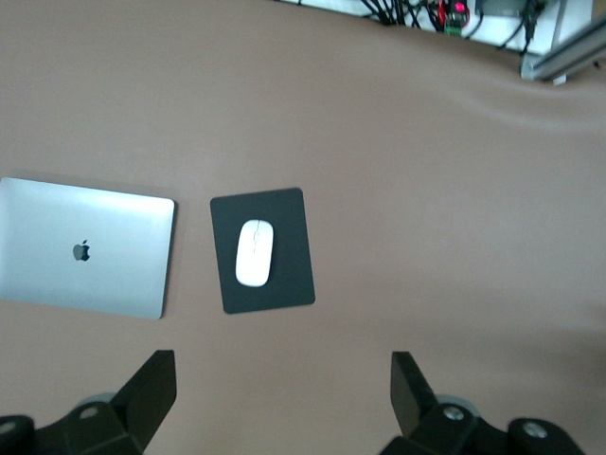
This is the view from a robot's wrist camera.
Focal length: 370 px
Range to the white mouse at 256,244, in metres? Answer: About 0.626 m
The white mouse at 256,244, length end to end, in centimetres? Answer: About 11.6 cm
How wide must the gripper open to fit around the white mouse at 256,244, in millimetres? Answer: About 56 mm
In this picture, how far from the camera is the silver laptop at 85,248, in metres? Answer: About 0.634 m
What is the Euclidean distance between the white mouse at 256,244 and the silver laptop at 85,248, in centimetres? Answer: About 29.9 cm
